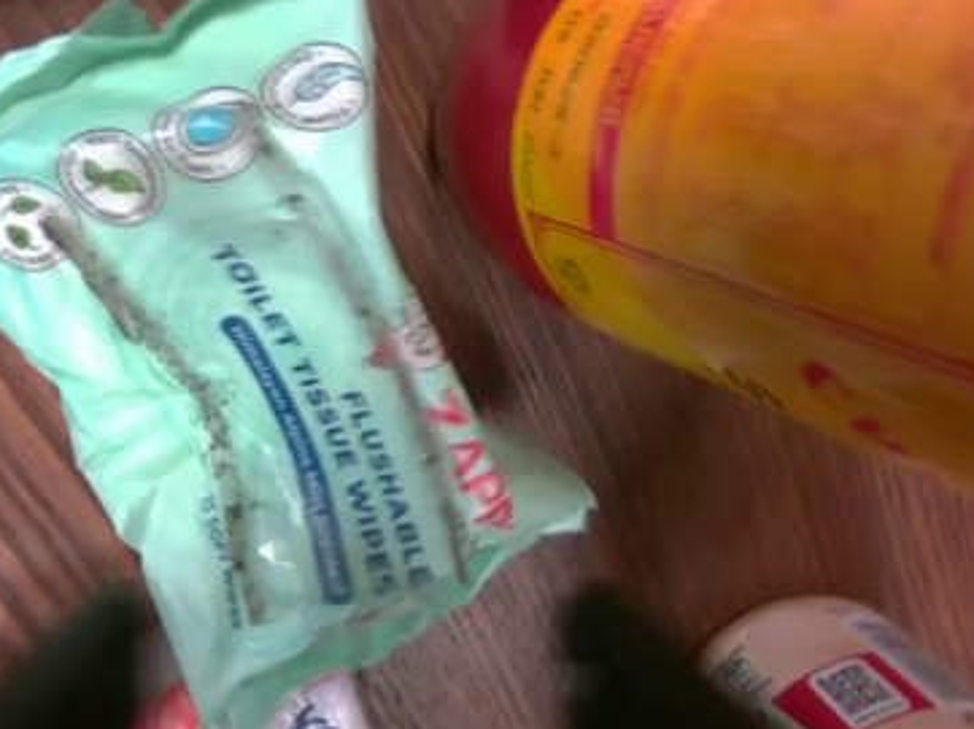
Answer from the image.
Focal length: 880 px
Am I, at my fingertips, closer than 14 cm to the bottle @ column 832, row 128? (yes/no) yes
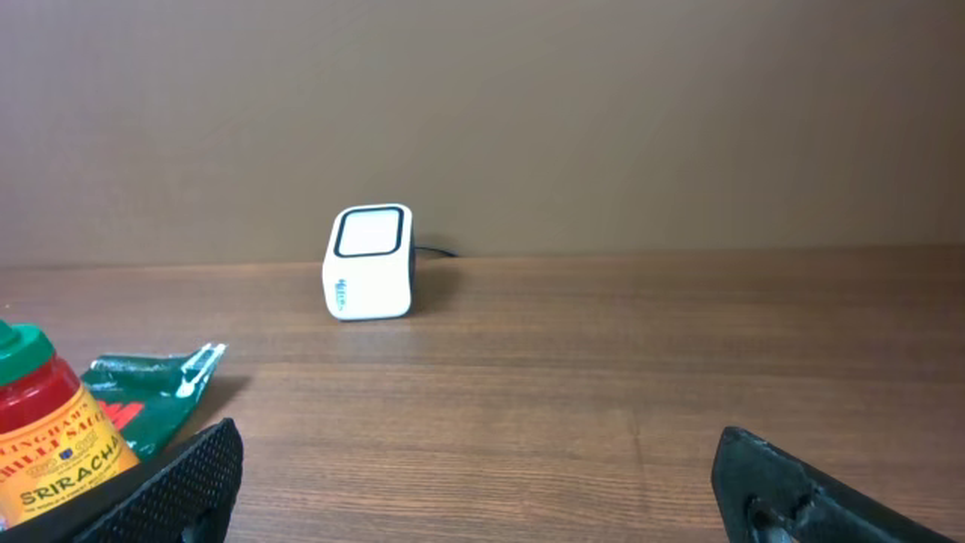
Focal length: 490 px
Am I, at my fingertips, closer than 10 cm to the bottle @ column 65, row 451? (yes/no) no
